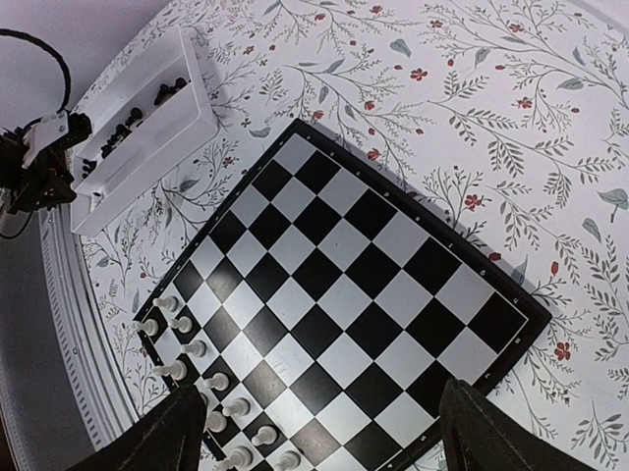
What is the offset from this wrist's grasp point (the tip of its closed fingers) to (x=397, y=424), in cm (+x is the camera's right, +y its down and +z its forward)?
(5.7, 8.4, 11.5)

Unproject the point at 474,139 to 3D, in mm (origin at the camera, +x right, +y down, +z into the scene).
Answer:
(136, -80, 259)

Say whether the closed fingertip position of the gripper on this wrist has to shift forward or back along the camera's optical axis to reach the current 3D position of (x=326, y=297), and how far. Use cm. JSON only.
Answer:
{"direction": "forward", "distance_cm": 16.0}

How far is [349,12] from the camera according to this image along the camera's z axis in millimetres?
355

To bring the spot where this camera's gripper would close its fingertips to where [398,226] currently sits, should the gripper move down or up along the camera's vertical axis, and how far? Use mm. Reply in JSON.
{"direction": "up", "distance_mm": 58}

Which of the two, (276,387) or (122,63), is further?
(122,63)

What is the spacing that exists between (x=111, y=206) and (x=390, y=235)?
360 millimetres

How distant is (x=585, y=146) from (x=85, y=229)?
0.596 metres

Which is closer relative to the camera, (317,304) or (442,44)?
(317,304)

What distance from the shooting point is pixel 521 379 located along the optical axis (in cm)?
19.8

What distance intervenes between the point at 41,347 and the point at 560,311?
705 mm

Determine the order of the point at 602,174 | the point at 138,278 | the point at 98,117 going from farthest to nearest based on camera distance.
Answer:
1. the point at 98,117
2. the point at 138,278
3. the point at 602,174

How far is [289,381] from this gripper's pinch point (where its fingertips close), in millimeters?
167

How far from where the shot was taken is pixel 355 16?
349 millimetres

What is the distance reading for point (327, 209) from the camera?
27.3 cm

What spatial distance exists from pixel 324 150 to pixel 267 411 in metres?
0.228

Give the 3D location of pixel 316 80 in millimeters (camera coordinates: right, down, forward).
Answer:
(1, -165, 339)

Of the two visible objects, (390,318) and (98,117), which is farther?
(98,117)

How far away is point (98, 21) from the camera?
0.530 metres

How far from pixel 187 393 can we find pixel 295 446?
0.187 meters

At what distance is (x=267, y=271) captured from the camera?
279mm

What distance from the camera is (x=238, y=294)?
283 millimetres

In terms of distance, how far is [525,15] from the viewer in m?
0.268

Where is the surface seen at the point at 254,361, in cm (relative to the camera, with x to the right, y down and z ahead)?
(-5.1, 10.6, 26.1)

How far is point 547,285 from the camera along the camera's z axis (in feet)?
0.685

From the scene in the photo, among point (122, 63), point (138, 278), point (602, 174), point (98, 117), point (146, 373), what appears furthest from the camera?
point (122, 63)

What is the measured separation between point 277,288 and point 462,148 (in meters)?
0.196
